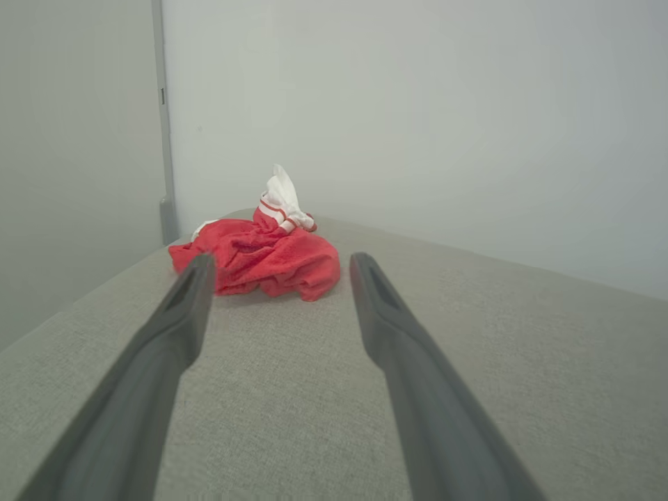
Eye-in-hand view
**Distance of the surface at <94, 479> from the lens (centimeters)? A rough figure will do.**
Approx. 5cm.

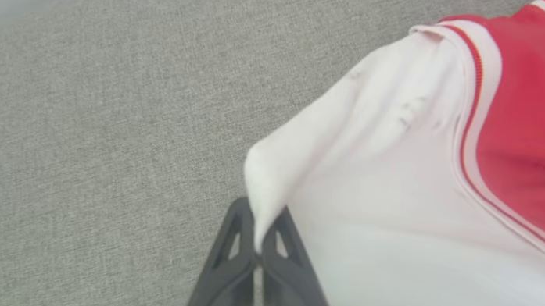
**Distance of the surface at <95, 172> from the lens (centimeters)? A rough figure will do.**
Approx. 21cm.

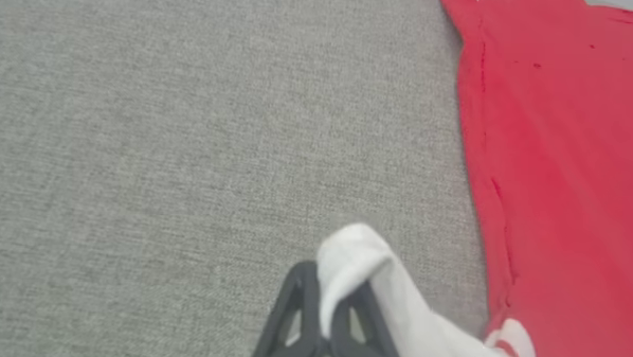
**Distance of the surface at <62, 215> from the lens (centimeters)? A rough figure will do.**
Approx. 17cm.

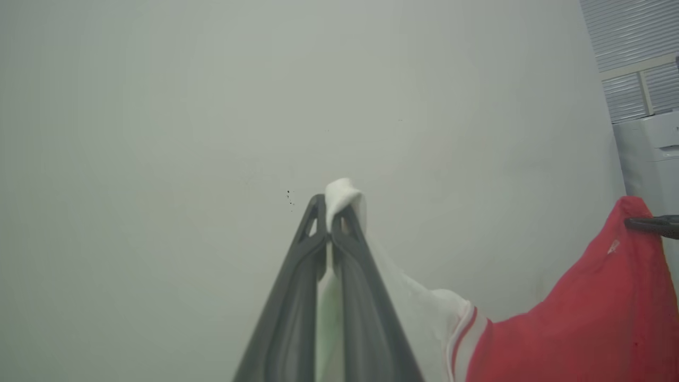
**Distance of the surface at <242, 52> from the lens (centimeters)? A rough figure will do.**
Approx. 55cm.

